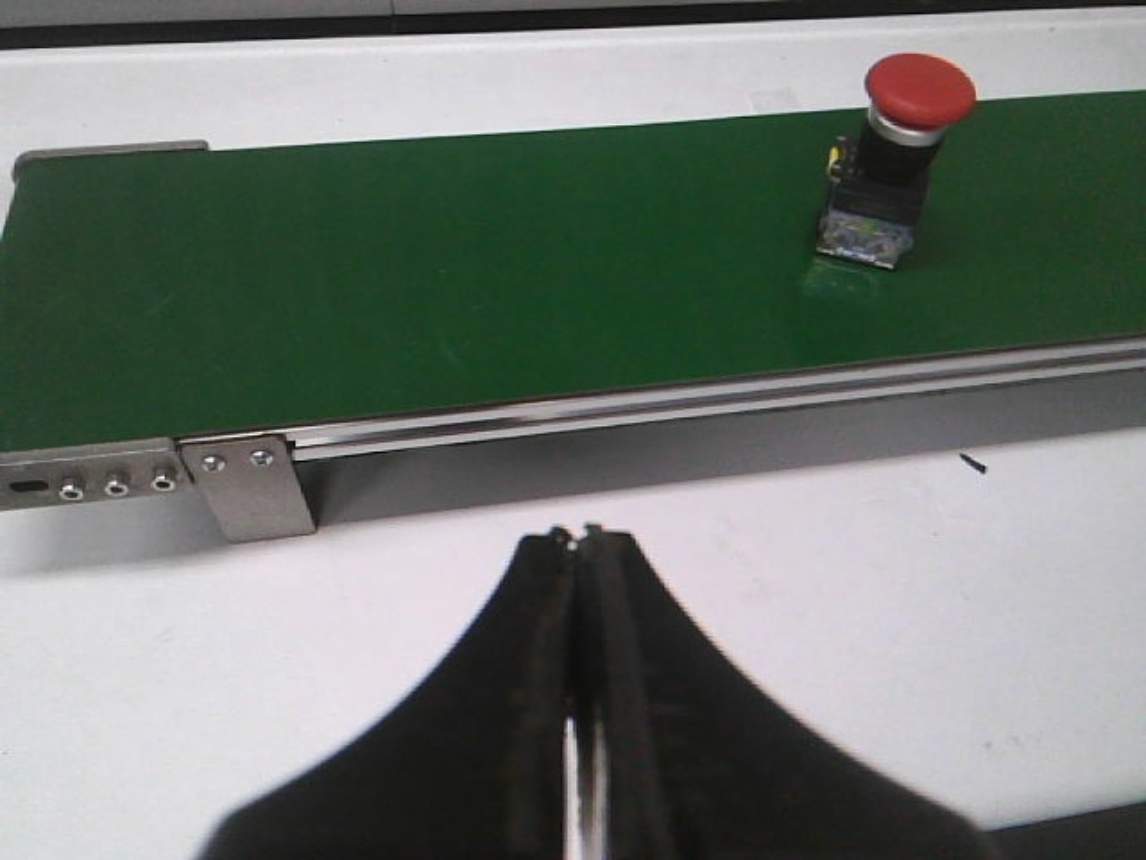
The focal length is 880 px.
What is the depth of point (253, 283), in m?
0.340
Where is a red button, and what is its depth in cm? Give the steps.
Location: (921, 90)
Opposite edges: (867, 91), (974, 91)
Apparent size = 974 − 867 = 107 px
Actual size ≈ 3.8 cm
Distance = focal length × actual size / apparent size = 880 × 3.8 / 107 = 31.3 cm
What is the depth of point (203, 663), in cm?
32.4
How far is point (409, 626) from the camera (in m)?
0.338
